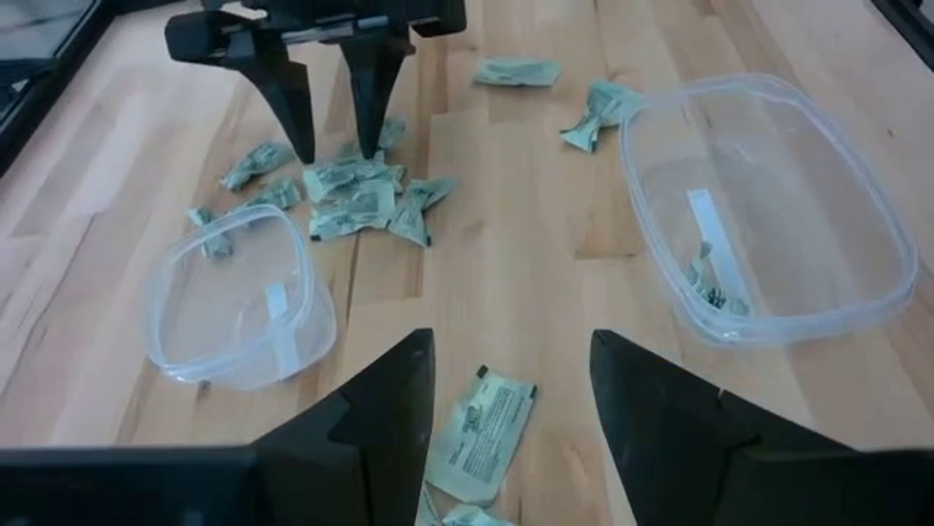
(1) Does the lone flat sachet at (485, 428) measure less than 6.2 cm from side to side? (yes/no)
Solution: Yes.
(2) Depth estimate for the lone flat sachet at (485, 428), please. I need it in cm. Roughly is fine.
Solution: 22
(3) What is the real-world size of the lone flat sachet at (485, 428) at its longest? I need it in cm. Roughly is fine.
Solution: 6
